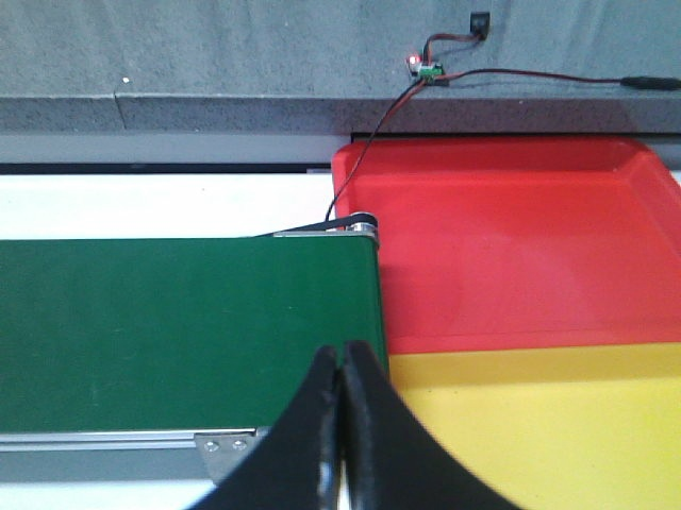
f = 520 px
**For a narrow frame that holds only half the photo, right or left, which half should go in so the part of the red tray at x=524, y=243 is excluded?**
Left.

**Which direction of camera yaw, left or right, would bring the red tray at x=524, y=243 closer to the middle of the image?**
Right.

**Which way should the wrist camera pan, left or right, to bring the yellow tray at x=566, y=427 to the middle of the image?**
Right.

